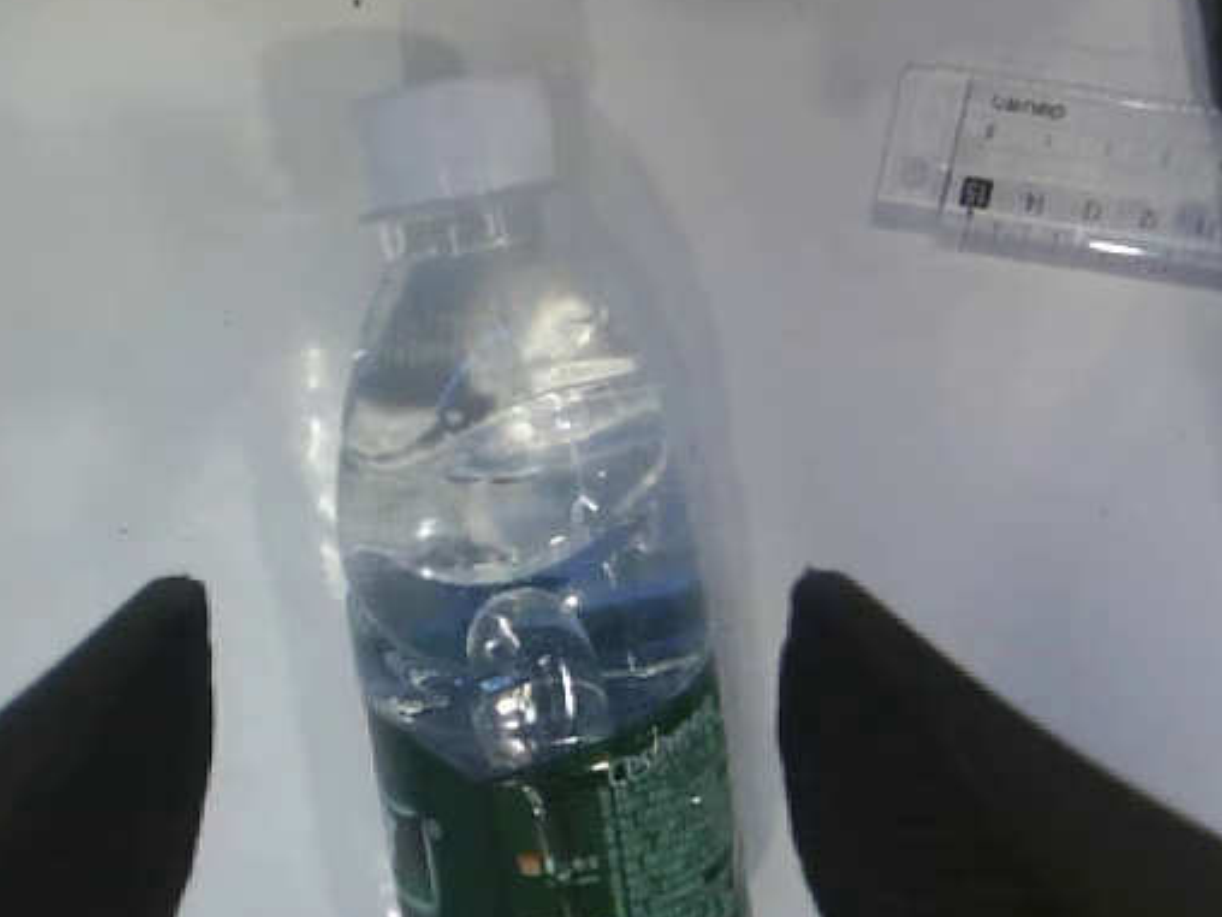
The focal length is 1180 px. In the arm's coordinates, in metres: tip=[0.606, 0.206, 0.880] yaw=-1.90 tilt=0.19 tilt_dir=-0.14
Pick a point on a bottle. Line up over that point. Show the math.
Bottle: at (530, 626)
Spot straight below the gripper: (504, 503)
Offset right in the picture ≈ 0.004 m
Offset up in the picture ≈ -0.019 m
Picture right, in the arm's axes = (cos(yaw), sin(yaw)) = (cos(-1.90), sin(-1.90)) = (-0.323, -0.946)
Picture up, in the arm's axes = (-sin(yaw), cos(yaw)) = (0.946, -0.323)
Move = offset right × picture right + offset up × picture up = 0.004 × (-0.323, -0.946) + (-0.019) × (0.946, -0.323) = (-0.019, 0.002) m
Goal = tip + move = (0.606, 0.206) + (-0.019, 0.002) = (0.587, 0.208) m
Distance to move = √((-0.019)² + 0.002²) = 0.019 m
Lined up before moving (within 0.02 m)? 0.019 < 0.02, so yes
